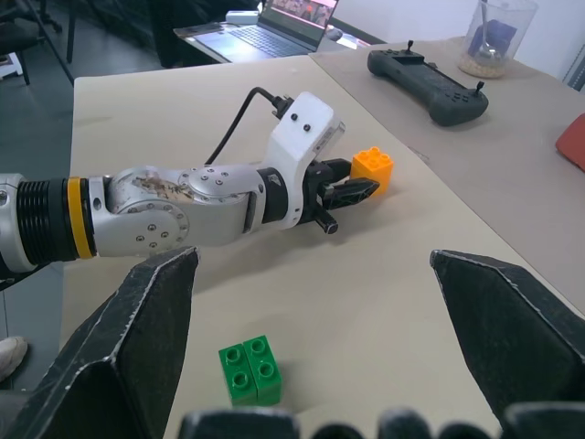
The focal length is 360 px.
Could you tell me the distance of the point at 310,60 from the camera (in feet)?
2.116

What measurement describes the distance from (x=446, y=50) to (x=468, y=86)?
0.169 metres

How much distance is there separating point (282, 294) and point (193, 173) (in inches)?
4.61

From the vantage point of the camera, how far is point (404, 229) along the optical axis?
35.2 cm

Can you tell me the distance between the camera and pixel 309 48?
1061mm

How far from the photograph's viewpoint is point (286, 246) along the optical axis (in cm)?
32.9

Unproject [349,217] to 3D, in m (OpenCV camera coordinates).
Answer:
(0.060, -0.003, 0.360)

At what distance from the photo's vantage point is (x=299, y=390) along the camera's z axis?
0.786ft

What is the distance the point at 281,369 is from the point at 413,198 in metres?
0.232

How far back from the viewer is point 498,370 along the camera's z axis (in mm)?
74

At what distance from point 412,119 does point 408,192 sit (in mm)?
173

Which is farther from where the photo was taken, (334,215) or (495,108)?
(495,108)

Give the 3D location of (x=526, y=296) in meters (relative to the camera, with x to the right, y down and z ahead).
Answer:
(0.045, 0.014, 0.068)

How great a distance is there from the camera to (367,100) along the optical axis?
21.62 inches

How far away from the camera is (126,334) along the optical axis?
6.0 centimetres

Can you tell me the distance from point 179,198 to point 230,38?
3.300 ft

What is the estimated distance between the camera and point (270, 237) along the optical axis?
335mm

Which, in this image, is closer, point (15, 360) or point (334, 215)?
point (334, 215)

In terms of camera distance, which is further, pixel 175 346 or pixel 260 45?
pixel 260 45

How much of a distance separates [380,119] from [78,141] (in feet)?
1.280

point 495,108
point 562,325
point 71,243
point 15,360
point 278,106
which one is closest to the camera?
point 562,325

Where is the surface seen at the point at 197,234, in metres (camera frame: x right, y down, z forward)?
(-0.066, 0.010, 0.264)

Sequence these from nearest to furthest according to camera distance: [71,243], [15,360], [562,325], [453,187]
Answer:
[562,325] → [71,243] → [453,187] → [15,360]
